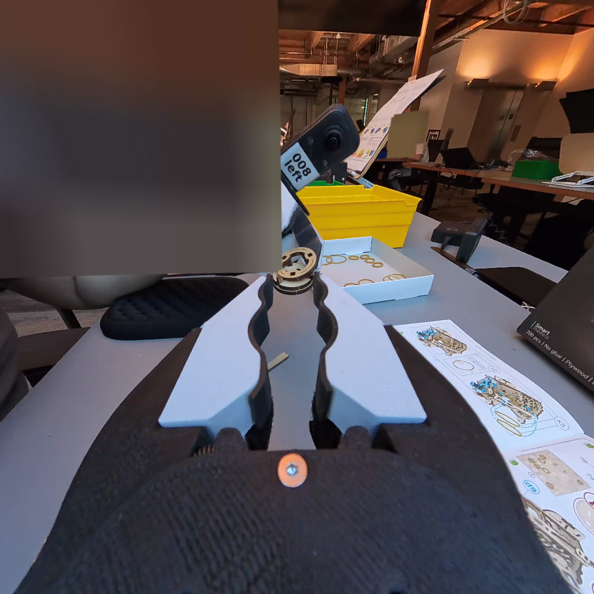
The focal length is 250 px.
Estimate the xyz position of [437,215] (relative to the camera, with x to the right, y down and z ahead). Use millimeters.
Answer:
(2089, -1216, 3703)

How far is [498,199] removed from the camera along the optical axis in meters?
1.791

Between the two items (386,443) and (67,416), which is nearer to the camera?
(386,443)

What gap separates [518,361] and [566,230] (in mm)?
2277

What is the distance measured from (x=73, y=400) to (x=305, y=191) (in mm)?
588

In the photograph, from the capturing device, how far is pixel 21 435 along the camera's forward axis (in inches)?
7.83

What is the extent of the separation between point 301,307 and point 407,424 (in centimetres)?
29.0

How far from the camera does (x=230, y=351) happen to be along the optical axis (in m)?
0.083

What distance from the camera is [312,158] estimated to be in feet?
0.821

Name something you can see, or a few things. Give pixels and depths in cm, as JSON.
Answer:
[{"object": "notched wooden disc", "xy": [297, 258], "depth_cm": 16.0}, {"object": "white tray", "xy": [395, 290], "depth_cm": 35.7}, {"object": "dark box", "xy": [565, 337], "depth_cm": 24.4}]

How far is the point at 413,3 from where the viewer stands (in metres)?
3.741

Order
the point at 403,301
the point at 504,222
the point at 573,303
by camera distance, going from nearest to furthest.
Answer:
1. the point at 573,303
2. the point at 403,301
3. the point at 504,222

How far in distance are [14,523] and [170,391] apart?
7.69 inches

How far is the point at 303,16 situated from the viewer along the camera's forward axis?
3935mm

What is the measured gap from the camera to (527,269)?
1.489 feet

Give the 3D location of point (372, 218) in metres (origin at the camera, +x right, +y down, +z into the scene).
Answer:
(0.148, -0.155, 0.493)

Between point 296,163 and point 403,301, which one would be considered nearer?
point 296,163

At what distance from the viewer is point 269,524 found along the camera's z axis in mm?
43
